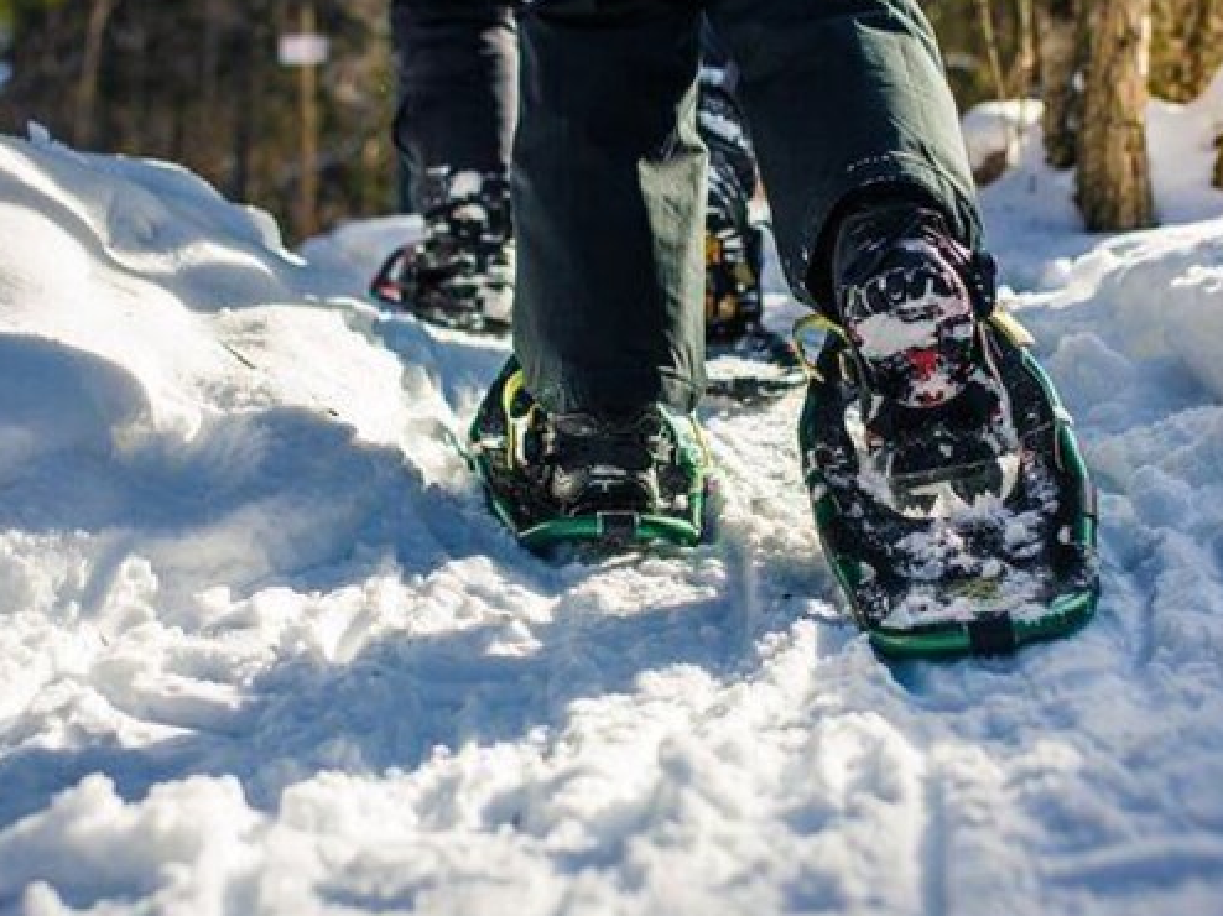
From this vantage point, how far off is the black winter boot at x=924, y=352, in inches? 36.5 in.
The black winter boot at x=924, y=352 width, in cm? 9.6 cm.
